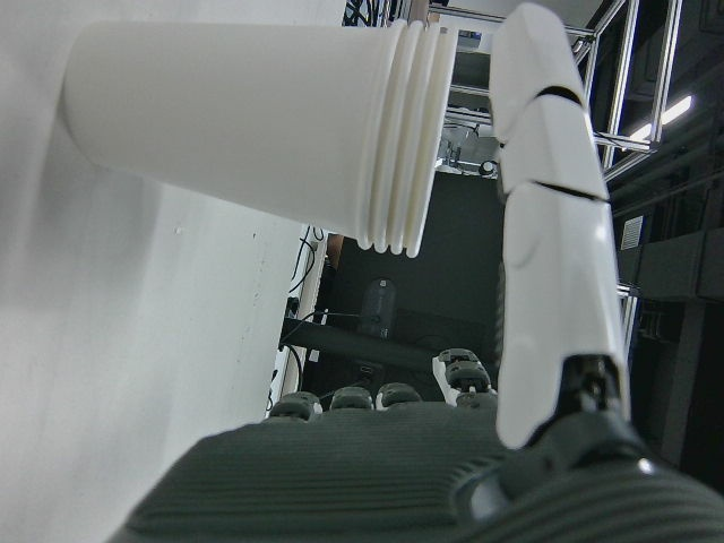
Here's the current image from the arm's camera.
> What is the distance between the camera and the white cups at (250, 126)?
15.8 centimeters.
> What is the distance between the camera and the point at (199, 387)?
34.8 centimeters.
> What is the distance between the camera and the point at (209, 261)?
32.6 centimeters.
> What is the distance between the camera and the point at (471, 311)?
70.7 centimeters.
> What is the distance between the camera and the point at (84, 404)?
21.8 centimeters.
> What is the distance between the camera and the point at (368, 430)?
12.2 centimeters.
